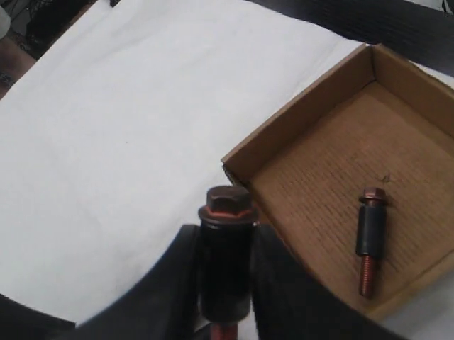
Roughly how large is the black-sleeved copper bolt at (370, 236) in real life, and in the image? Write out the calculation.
Actual span ≈ 7.6 cm
Edge pixels: (367, 297), (374, 188)
Apparent span = √((374 − 367)² + (297 − 188)²) = 109 px
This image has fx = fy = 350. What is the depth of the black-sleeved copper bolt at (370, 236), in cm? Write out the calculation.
Depth = focal length × actual span / apparent span = 350 × 7.6 / 109 = 24.4 cm
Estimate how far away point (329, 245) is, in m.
0.264
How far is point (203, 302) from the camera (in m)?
0.109
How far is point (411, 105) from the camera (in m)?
0.283
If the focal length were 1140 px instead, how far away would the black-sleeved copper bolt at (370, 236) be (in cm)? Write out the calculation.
Depth = focal length × actual span / apparent span = 1140 × 7.6 / 109 = 79.5 cm
